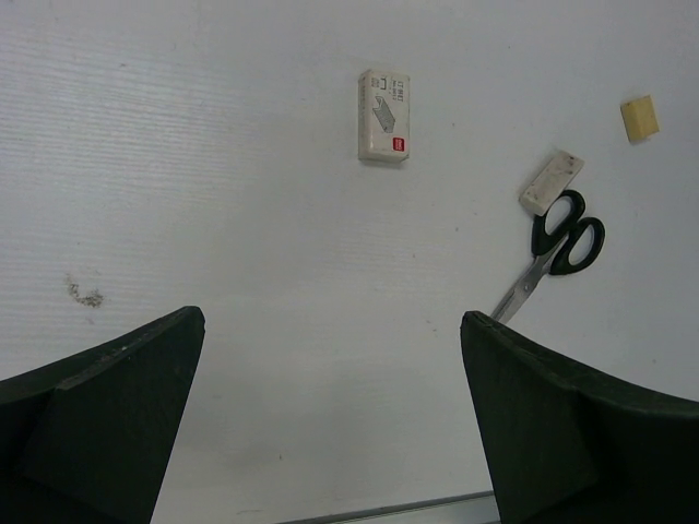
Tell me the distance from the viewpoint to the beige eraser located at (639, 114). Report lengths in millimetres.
350mm
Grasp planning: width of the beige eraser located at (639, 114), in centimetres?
2.4cm
